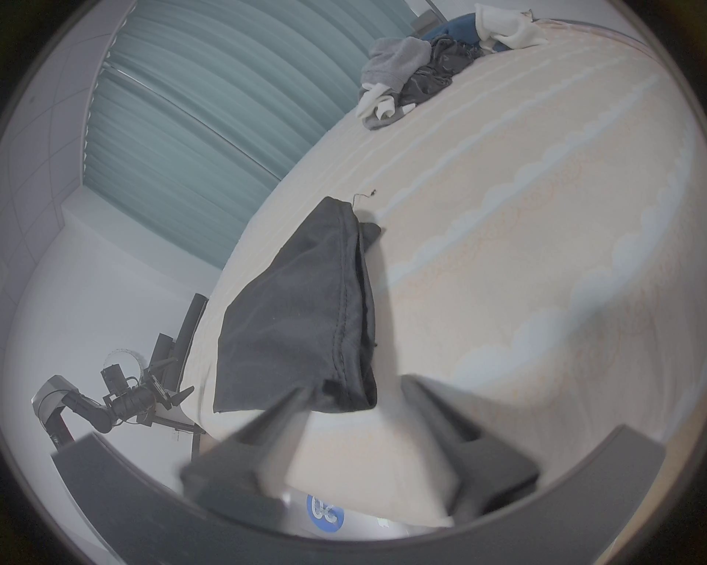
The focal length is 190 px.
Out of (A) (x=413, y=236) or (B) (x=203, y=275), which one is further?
(B) (x=203, y=275)

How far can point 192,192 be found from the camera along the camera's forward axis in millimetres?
1431

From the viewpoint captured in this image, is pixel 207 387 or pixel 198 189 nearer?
pixel 207 387

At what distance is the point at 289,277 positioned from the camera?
0.685 feet

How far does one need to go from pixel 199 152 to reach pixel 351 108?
1.35m

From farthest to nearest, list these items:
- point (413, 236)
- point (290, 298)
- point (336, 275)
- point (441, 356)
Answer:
point (290, 298) → point (336, 275) → point (413, 236) → point (441, 356)

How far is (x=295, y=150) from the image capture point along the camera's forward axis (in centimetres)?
132.3

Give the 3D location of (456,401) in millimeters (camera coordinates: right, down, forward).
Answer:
(45, 52, 70)

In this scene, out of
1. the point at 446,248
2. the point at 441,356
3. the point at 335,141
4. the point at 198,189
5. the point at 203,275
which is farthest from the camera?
the point at 203,275

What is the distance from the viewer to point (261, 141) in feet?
4.04

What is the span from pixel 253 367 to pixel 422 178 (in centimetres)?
26.4

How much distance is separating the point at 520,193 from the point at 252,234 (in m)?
0.91

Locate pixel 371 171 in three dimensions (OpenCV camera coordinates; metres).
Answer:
(0.024, -0.146, 0.229)

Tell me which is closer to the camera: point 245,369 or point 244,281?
point 245,369

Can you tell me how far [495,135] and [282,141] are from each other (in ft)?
5.45

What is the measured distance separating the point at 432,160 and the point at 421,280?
0.13 meters

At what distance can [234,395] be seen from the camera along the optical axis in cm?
20.9

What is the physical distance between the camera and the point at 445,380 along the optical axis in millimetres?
76

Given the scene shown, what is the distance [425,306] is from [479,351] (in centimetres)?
3.7

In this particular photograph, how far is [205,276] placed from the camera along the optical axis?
2118mm

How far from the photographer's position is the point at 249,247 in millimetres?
648

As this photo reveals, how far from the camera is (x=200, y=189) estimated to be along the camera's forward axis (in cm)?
143.3

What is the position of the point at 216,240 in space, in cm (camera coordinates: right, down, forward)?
(-160.7, -49.8, 192.4)
